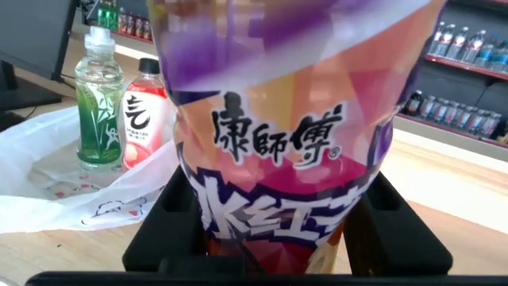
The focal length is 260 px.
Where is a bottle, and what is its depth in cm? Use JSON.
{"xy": [99, 76], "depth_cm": 38.0}
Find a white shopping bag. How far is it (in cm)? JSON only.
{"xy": [117, 199], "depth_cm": 34.0}
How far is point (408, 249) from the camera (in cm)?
6.8
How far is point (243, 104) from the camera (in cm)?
5.5
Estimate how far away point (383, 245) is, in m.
0.069
